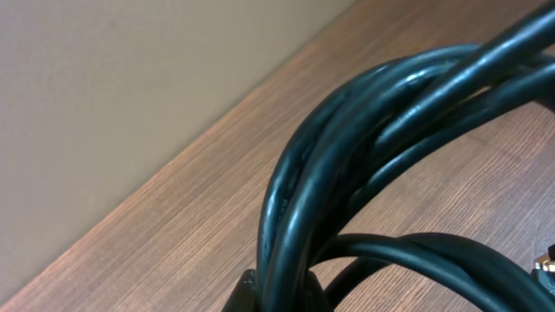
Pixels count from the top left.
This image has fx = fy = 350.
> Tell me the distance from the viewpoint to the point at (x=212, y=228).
approx. 0.431 metres
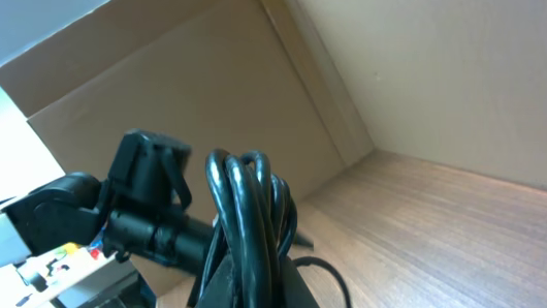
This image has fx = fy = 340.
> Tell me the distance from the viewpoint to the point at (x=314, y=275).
approx. 0.692 metres
